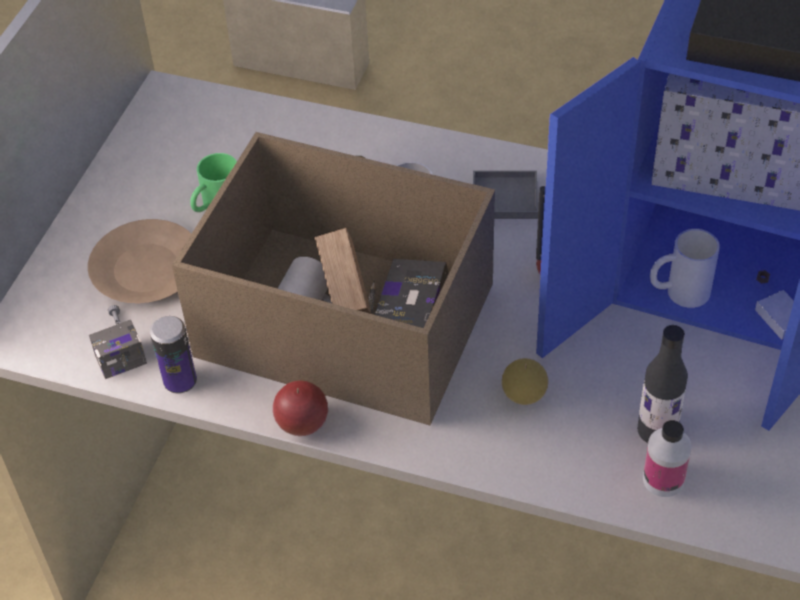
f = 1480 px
Relative to the camera, is pixel (110,223) farther off than the bottle near (663,384)? True or false?
Answer:
true
what is distance of the mug near (690,268) to the camera
Answer:
7.5 feet
distance camera pixel (242,308)
Answer:
7.2 feet
